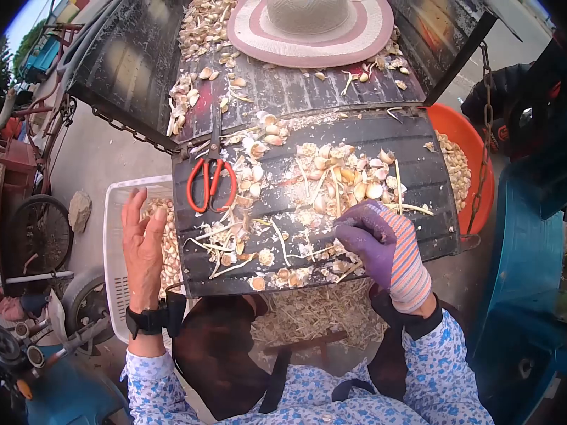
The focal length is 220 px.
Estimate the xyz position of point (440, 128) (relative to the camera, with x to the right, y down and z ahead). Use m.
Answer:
(0.649, -0.351, 0.683)

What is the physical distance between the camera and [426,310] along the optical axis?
18.7cm

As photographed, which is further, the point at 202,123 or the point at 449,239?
the point at 202,123

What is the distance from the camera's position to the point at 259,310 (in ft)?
2.25

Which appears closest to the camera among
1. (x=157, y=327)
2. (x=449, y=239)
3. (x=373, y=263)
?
(x=373, y=263)

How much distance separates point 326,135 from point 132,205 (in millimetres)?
330

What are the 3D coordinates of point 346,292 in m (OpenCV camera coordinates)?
(0.211, 0.266, 0.672)

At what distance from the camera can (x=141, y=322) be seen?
20.6 centimetres

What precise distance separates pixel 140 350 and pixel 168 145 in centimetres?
37.3

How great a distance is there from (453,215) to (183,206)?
518 mm

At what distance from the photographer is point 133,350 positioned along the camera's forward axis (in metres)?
0.20

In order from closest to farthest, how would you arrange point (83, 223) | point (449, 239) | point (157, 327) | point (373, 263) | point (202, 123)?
point (373, 263) → point (157, 327) → point (449, 239) → point (202, 123) → point (83, 223)

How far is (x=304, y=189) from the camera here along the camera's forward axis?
0.35m

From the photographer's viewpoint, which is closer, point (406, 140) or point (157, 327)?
point (157, 327)

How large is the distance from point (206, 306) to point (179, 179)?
0.889 ft

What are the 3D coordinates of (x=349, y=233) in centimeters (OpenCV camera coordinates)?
(7.0, 2.2, 22.2)

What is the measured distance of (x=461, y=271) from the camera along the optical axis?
2.179ft

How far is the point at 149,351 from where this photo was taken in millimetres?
208

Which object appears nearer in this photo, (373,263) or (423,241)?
(373,263)

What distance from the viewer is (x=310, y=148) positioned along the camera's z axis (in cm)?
35.6

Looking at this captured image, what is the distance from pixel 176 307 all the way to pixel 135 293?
74 mm

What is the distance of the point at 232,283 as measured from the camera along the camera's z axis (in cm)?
36.3

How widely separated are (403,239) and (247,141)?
11.66 inches
